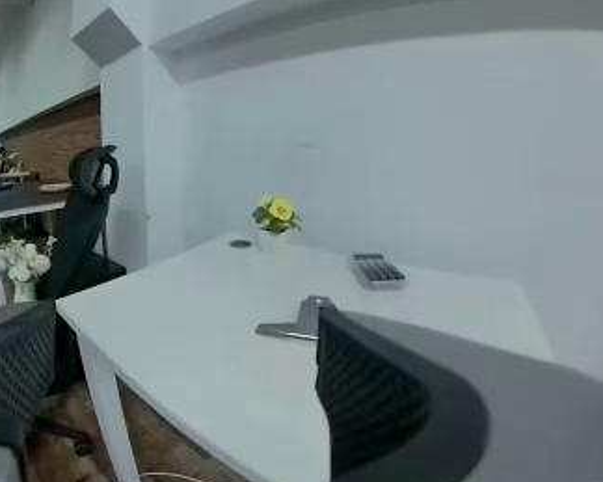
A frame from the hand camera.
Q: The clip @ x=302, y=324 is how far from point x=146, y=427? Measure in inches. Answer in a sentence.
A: Going straight from point x=146, y=427 to the clip @ x=302, y=324 covers 36.4 inches.
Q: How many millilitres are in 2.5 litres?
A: 2500 millilitres
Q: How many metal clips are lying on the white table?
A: One metal clip
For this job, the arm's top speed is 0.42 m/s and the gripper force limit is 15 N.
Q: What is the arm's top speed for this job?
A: 0.42 m/s
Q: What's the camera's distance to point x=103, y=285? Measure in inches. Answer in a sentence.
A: Looking through the camera, point x=103, y=285 is about 20.1 inches away.
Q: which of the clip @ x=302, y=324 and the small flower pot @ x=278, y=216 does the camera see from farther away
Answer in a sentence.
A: Depth comparison of the clip @ x=302, y=324 and the small flower pot @ x=278, y=216: the farther is the small flower pot.
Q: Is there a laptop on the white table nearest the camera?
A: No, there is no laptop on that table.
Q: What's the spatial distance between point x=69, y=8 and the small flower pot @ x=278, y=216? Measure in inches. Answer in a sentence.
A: Point x=69, y=8 and the small flower pot @ x=278, y=216 are 86.3 inches apart.
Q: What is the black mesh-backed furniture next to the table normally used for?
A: It is normally used for sitting on.
